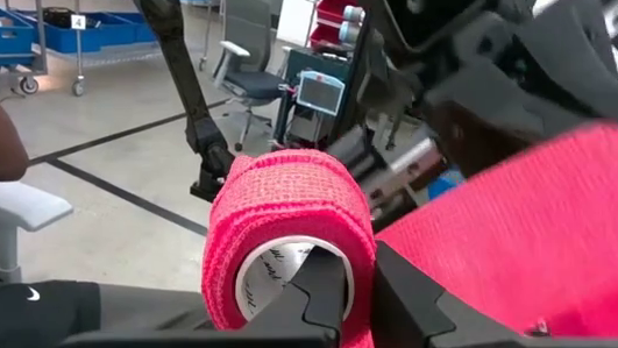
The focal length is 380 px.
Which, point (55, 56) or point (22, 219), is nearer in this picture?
point (22, 219)

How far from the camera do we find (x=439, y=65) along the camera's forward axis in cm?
15.8

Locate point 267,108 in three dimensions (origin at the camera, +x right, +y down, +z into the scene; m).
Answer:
(-0.352, -0.547, 3.213)

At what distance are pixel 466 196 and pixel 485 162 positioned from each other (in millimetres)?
42

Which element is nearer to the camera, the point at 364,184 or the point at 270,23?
the point at 364,184

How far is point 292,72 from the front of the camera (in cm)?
259.5

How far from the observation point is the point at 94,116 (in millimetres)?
2950

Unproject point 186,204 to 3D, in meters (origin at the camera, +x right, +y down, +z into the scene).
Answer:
(-0.716, 0.179, 2.222)

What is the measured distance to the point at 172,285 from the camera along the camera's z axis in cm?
167.3

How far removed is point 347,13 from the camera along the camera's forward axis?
2327mm

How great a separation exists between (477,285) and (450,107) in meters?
0.066

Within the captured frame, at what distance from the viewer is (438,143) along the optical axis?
15.5 cm

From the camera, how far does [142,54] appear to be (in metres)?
3.900

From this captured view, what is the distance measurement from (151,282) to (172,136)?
5.056 ft

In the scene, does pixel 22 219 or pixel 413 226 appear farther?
pixel 22 219

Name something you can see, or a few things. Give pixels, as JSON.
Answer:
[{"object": "loose strip", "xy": [552, 227]}]

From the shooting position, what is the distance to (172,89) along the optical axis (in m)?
3.875

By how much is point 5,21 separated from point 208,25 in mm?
2095
